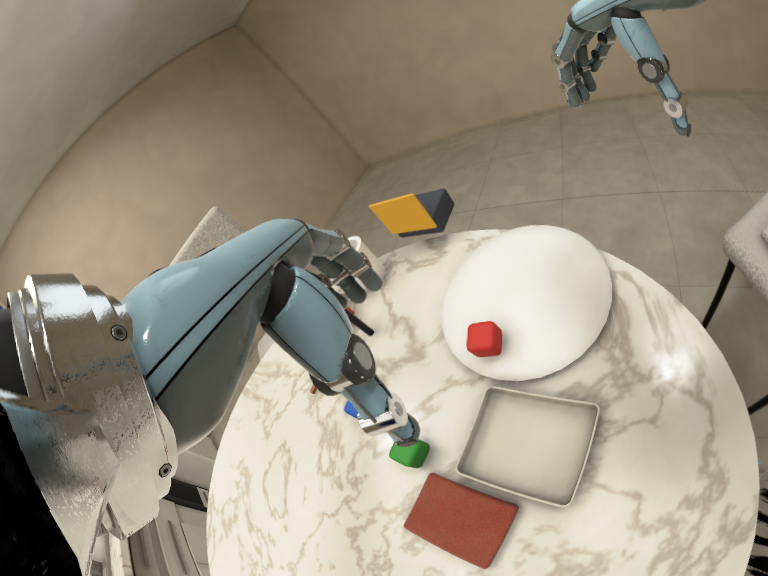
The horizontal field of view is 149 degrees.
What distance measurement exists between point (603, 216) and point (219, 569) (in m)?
2.01

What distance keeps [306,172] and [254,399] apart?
2.88 metres

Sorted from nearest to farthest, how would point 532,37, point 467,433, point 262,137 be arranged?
1. point 467,433
2. point 532,37
3. point 262,137

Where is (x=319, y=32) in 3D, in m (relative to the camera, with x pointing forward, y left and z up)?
(2.089, 0.653, 2.588)

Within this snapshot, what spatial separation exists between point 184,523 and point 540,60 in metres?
4.26

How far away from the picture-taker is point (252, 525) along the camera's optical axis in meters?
0.43

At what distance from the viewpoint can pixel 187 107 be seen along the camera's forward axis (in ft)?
6.52

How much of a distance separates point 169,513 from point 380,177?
12.133 feet

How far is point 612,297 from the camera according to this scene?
30.9cm

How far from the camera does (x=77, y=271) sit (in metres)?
1.42

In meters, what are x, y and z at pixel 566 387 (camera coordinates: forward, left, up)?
(0.292, -0.223, -0.122)

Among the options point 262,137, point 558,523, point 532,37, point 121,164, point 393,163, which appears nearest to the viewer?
point 558,523

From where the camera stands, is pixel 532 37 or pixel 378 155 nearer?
pixel 532 37

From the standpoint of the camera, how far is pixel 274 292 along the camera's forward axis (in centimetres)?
9.9

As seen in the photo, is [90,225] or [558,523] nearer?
[558,523]

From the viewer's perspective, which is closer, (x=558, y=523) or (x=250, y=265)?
(x=250, y=265)

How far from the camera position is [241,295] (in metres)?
0.07

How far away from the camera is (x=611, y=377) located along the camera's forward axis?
26.0cm

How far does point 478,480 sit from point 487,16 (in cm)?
275.6

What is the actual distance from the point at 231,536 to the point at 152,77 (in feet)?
11.38

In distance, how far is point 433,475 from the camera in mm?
317

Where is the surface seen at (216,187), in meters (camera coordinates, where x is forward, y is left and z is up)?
(2.326, 1.588, 0.953)

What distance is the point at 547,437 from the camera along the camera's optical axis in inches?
10.62
